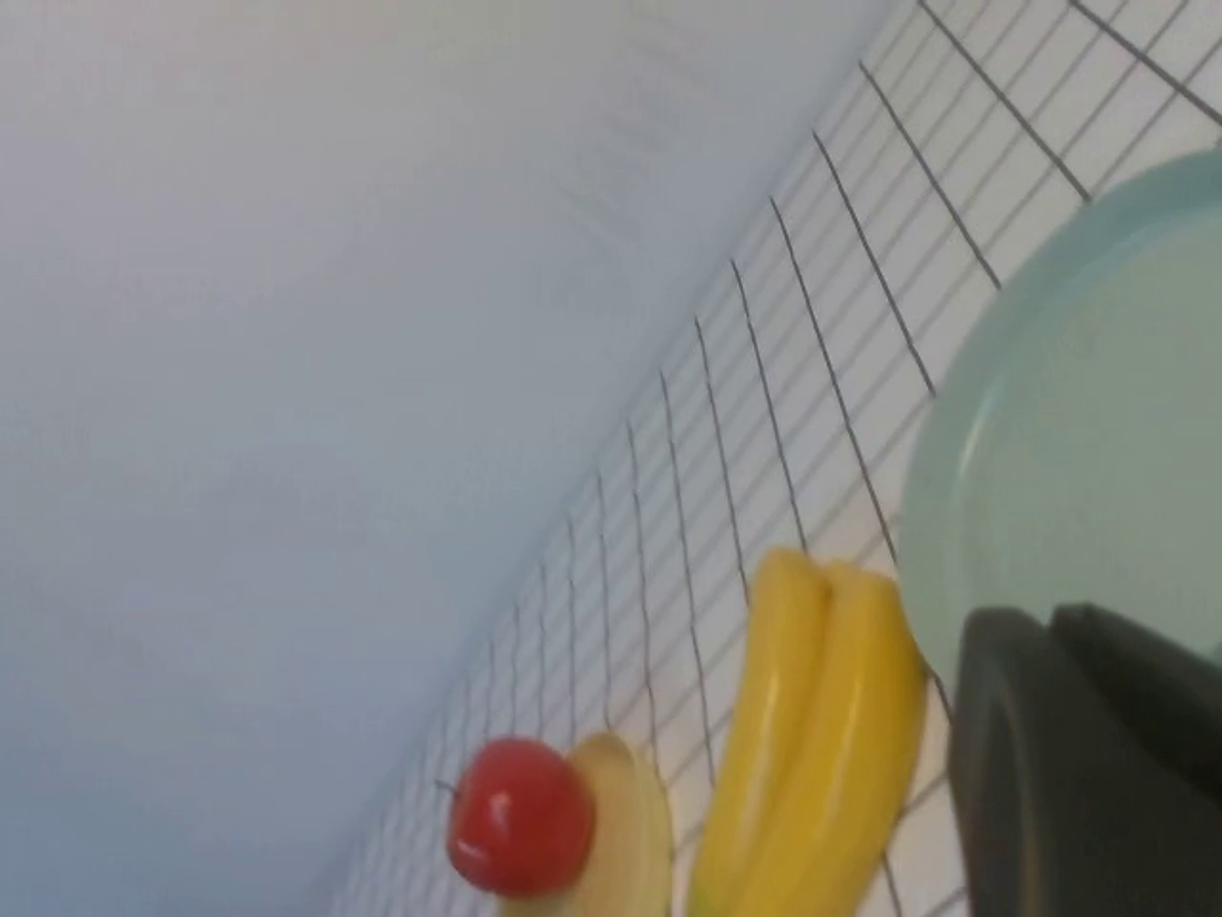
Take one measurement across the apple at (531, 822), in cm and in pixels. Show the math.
Physical size ≈ 7.6 cm
Opposite edges: (453, 796), (590, 842)
Size in pixels = √((590 - 453)² + (842 - 796)²) = 145 px
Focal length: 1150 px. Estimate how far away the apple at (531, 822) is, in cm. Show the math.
Depth = focal length × physical size / size in pixels = 1150 × 7.6 / 145 = 60.3 cm
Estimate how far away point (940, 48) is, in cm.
65.7
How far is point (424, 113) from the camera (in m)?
0.771
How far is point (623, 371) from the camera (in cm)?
87.4
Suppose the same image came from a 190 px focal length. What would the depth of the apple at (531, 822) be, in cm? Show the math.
Depth = focal length × physical size / size in pixels = 190 × 7.6 / 145 = 10.0 cm
